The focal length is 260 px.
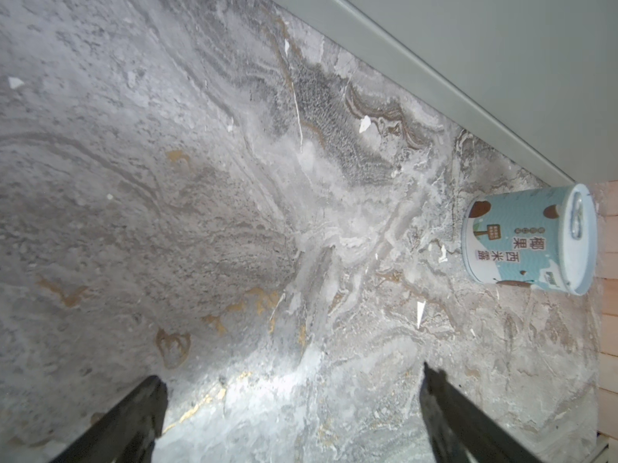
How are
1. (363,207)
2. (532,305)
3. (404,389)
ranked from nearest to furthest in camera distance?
(363,207) → (404,389) → (532,305)

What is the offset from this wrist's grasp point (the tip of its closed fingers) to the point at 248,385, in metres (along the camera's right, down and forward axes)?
(-0.022, 0.017, 0.030)

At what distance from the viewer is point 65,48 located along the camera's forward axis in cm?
8.7

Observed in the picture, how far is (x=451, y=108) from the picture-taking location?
210 mm

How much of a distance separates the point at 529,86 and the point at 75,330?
0.272 meters

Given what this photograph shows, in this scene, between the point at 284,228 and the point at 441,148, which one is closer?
the point at 284,228

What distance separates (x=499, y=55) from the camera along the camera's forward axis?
0.158 metres

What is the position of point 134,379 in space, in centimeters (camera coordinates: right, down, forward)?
(-6.9, 5.5, 9.6)

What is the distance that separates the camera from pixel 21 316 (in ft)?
0.257

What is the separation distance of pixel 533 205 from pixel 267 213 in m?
0.195

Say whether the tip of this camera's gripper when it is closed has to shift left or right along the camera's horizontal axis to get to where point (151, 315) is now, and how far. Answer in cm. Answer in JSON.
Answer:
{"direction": "left", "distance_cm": 5.6}

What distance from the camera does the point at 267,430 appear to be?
128mm

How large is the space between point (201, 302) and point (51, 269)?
0.053 metres

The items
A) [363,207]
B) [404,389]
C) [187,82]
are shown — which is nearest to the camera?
[187,82]

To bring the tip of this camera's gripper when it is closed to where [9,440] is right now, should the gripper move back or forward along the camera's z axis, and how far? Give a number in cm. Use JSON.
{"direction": "back", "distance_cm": 1.7}

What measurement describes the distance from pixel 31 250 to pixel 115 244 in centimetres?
2.4

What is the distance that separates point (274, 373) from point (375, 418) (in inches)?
3.43

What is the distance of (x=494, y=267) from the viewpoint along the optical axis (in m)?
0.217

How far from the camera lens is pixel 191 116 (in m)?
0.110

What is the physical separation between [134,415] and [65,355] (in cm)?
3.9

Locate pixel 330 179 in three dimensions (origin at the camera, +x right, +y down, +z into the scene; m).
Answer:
(0.012, -0.028, 0.153)

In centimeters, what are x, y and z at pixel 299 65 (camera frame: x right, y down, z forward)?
(-0.6, -8.3, 14.1)

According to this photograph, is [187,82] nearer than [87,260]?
No

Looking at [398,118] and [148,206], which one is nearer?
[148,206]

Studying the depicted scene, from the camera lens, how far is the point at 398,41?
15.4cm

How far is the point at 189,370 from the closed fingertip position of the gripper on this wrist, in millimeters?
47

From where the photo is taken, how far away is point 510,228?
20.5 centimetres
